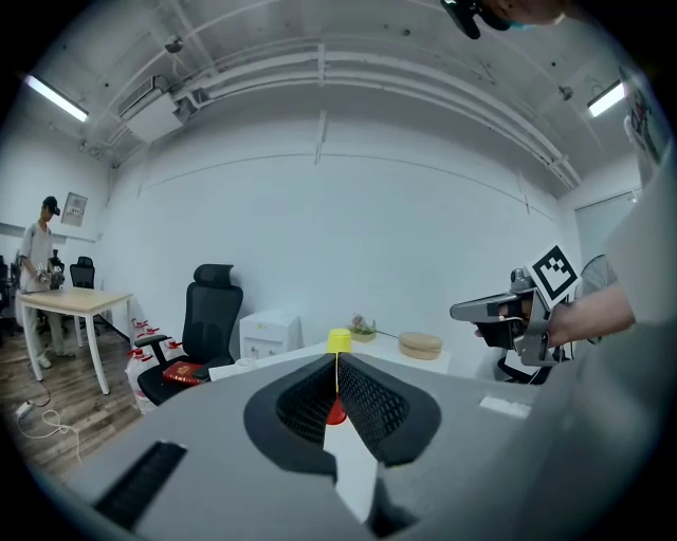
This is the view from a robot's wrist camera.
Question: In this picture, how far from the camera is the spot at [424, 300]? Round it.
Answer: 114 centimeters

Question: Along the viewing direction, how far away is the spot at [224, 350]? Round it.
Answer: 86 centimeters

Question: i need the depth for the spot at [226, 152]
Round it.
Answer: 120 centimeters

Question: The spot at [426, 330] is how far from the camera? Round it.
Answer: 113 centimeters

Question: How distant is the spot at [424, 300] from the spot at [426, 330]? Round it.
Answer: 24 centimeters

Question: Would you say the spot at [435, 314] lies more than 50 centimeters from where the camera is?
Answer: yes

